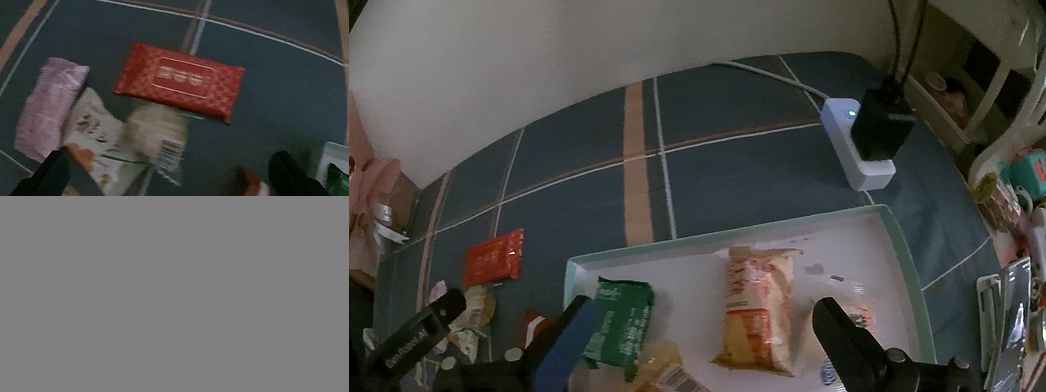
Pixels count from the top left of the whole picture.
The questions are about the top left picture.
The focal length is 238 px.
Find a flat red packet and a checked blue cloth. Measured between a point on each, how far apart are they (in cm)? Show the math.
Flat red packet: pixel (179, 81), depth ≈ 22.9 cm
Checked blue cloth: pixel (266, 5), depth ≈ 28.3 cm
Gap across the image ≈ 15.6 cm
Depth gap = 28.3 - 22.9 = 5.4 cm
Total distance = √(gap across the image² + depth gap²) = √(15.6² + 5.4²) = 16.5 cm
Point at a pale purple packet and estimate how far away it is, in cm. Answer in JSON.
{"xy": [51, 108], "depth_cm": 19.3}
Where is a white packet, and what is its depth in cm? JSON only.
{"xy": [97, 148], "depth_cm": 19.5}
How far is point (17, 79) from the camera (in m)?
0.245
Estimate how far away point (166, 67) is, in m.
0.236
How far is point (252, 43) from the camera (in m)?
0.257
